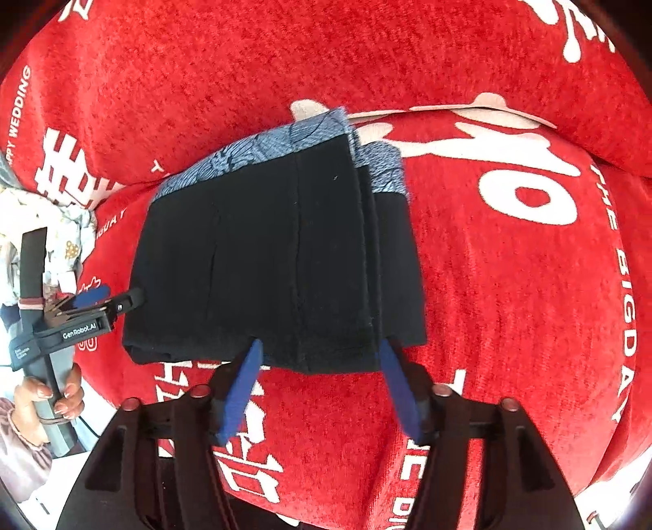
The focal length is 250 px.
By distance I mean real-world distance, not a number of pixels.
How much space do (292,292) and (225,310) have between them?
6.1 cm

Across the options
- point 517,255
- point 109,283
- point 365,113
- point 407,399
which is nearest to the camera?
point 407,399

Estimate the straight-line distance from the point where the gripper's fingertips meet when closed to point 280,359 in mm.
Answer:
45

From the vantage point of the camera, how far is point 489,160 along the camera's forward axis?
0.196m

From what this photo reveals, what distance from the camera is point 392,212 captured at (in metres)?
0.166

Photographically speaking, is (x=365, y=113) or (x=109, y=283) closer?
(x=365, y=113)

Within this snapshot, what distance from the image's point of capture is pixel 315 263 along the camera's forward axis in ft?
0.524

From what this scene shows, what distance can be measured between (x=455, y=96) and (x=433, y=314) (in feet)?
0.739

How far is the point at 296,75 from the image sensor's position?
7.18 inches

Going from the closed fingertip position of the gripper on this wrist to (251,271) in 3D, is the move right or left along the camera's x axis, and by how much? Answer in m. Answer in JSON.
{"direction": "left", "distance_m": 0.052}

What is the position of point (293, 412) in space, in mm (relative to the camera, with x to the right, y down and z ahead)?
(-26, 128, 212)

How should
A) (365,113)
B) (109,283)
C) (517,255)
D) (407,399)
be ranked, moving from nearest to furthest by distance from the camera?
1. (407,399)
2. (517,255)
3. (365,113)
4. (109,283)

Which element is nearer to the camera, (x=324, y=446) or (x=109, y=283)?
(x=324, y=446)

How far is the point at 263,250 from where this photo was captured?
177 mm

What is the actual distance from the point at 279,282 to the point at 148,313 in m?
0.160

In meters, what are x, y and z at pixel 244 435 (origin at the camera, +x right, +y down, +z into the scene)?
(-0.083, 0.173, 0.226)

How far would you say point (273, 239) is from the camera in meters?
0.175

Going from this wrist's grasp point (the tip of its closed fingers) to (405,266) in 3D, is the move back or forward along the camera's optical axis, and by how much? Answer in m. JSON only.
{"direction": "forward", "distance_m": 0.031}

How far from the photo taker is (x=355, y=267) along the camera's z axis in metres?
0.150

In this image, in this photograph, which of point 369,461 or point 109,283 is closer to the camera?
point 369,461

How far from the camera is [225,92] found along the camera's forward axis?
0.196 meters

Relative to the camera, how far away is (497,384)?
6.12 inches

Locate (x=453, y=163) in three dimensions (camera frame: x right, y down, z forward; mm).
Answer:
(134, -114, 208)

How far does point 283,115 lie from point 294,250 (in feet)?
0.579

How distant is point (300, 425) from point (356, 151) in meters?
0.243

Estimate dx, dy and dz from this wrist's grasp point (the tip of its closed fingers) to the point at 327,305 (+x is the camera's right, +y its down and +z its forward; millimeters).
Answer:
(3, -19, 24)

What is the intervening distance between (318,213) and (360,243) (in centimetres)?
3.6
